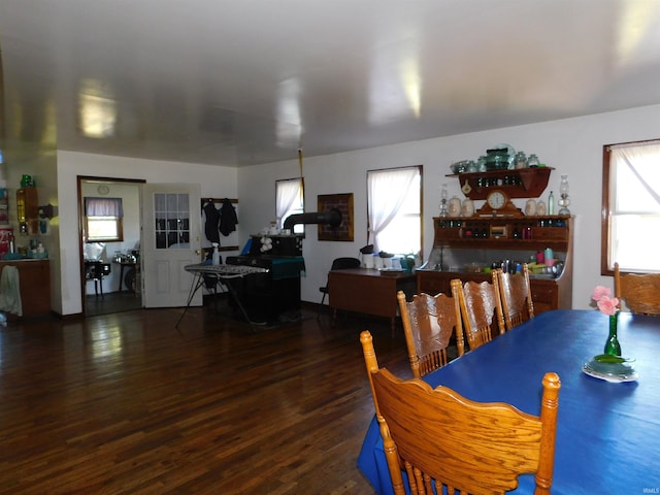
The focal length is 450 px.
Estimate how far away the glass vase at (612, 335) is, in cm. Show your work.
Endpoints: (617, 311), (616, 356)
True size ≈ 17.8 cm
Size in pixels = √((617 − 616)² + (356 − 311)²) = 45 px
Distance = focal length × true size ÷ size in pixels = 450 × 17.8 ÷ 45 = 178.0 cm
